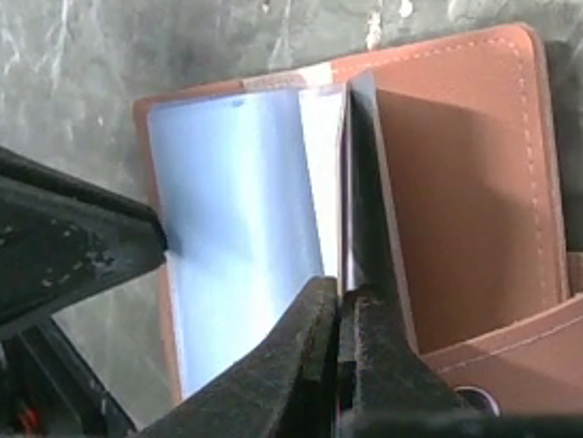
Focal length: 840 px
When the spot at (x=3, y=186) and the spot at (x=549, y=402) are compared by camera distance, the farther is the spot at (x=3, y=186).
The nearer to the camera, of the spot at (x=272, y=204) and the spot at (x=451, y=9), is the spot at (x=451, y=9).
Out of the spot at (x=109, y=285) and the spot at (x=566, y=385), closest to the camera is the spot at (x=566, y=385).
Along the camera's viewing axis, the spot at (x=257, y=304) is 0.213 meters out.
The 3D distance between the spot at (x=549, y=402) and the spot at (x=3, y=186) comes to 0.153 meters.
